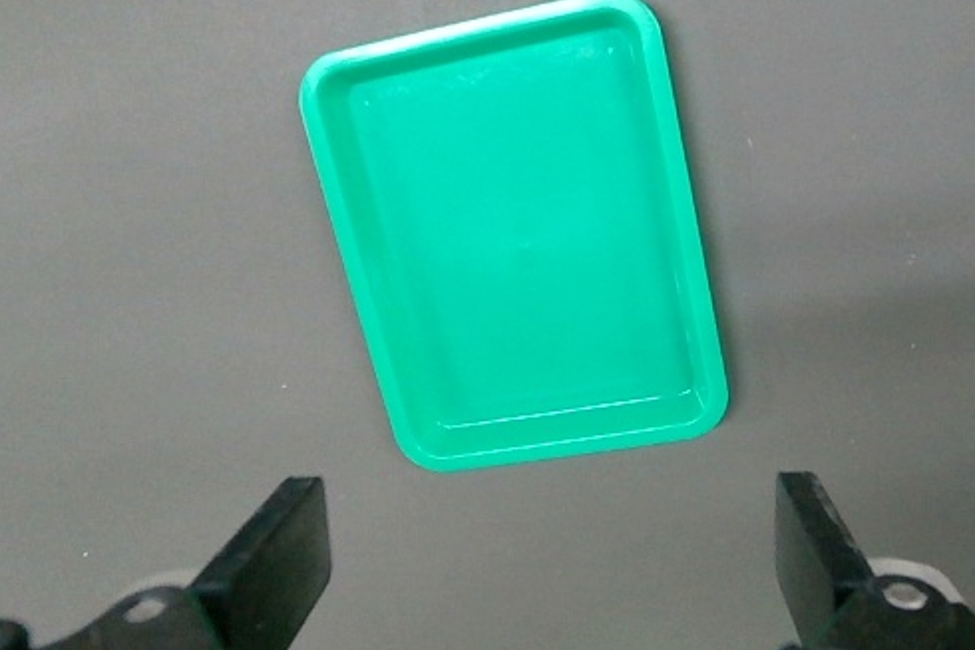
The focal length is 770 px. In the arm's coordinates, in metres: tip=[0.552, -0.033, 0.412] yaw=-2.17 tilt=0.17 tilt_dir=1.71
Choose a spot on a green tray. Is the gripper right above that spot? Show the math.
Green tray: pixel (502, 158)
Spot straight below the gripper: (657, 207)
Error right in the picture ≈ -0.114 m
Error up in the picture ≈ 0.038 m
Picture right, in the arm's axes = (cos(yaw), sin(yaw)) = (cos(-2.17), sin(-2.17)) = (-0.564, -0.826)
Picture up, in the arm's axes = (-sin(yaw), cos(yaw)) = (0.826, -0.564)
Move = error right × picture right + error up × picture up = -0.114 × (-0.564, -0.826) + 0.038 × (0.826, -0.564) = (0.096, 0.073) m
New position = tip + move = (0.552, -0.033) + (0.096, 0.073) = (0.648, 0.040) m
Length of the move = √(0.096² + 0.073²) = 0.121 m
Lined up (within 0.02 m)? 0.121 ≥ 0.02, so no
